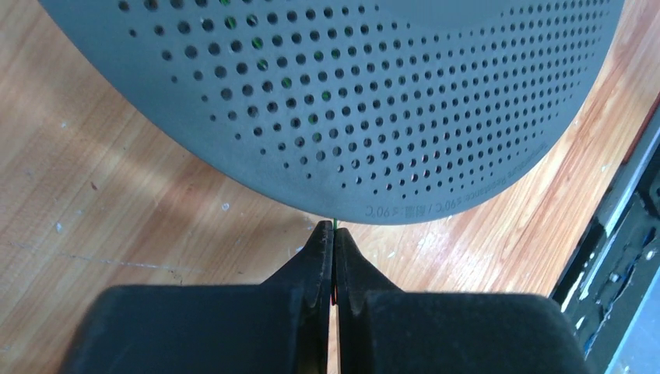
1. Work out how far pixel column 354, row 190 is from the camera's viewpoint.
~0.089 m
2. Find the real distance, not the image one, between pixel column 137, row 56 and pixel column 109, row 47.
~0.004 m
3. Estimate how far from the lens pixel column 392, row 124 is.
~0.090 m
4. Between pixel column 53, row 67 and pixel column 137, row 56, what's closest to the camera?
pixel column 137, row 56
5. Guess how far pixel column 207, row 351 is from the lens.
~0.031 m
6. In three-dimensional space, how far apart are pixel column 392, row 124 and pixel column 207, row 351?
~0.073 m
